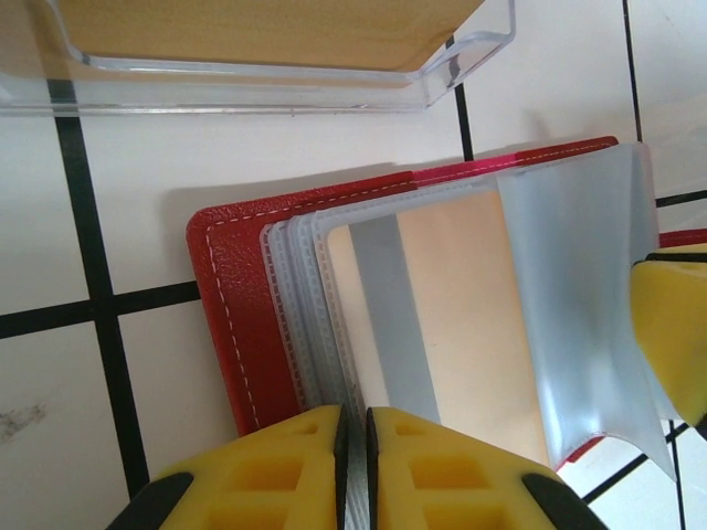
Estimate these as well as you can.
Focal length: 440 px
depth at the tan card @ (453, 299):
108 mm
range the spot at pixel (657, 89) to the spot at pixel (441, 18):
152 mm
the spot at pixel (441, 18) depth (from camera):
89 mm
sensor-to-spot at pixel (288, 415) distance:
91 mm
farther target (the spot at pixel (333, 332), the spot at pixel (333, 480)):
the spot at pixel (333, 332)
